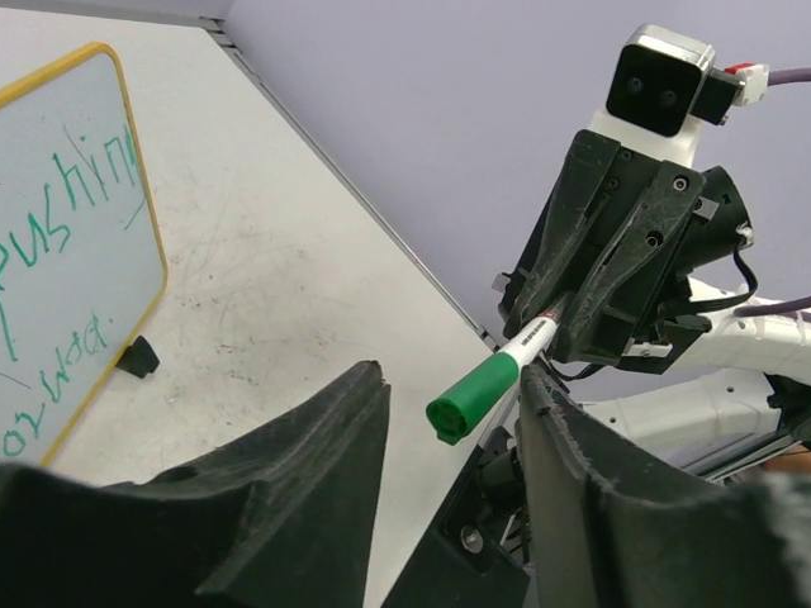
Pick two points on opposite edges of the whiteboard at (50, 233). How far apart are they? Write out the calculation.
Real size ≈ 23.9 cm
Edges: (50, 65), (50, 455)
Size in pixels = 455 − 65 = 390 px
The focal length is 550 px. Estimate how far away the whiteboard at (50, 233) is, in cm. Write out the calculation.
Depth = focal length × real size / size in pixels = 550 × 23.9 / 390 = 33.7 cm
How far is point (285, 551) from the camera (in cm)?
7.1
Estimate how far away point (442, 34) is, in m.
0.775
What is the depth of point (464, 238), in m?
0.879
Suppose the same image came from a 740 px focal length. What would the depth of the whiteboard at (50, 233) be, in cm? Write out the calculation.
Depth = focal length × real size / size in pixels = 740 × 23.9 / 390 = 45.3 cm
